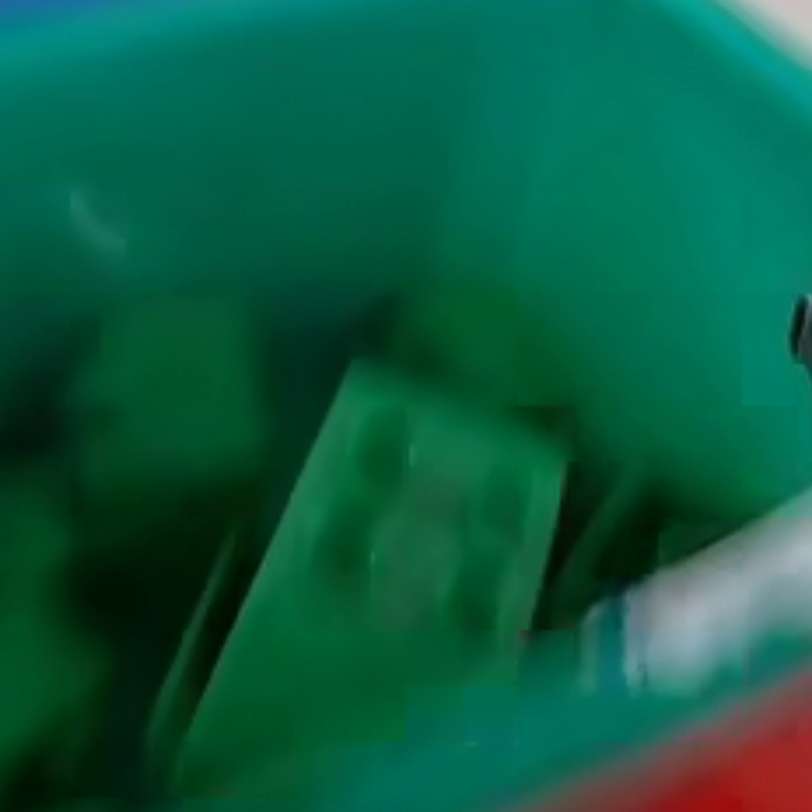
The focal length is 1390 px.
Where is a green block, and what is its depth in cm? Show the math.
Position in the image: (400, 579)
Edges: (263, 566), (487, 666)
Size in pixels = sqrt((487 - 263)^2 + (666 - 566)^2) = 245 px
Physical size ≈ 3.0 cm
Depth = focal length * physical size / size in pixels = 1390 * 3.0 / 245 = 17.0 cm
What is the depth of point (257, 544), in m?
0.19
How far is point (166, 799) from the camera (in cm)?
17.0
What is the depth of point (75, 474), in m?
0.20
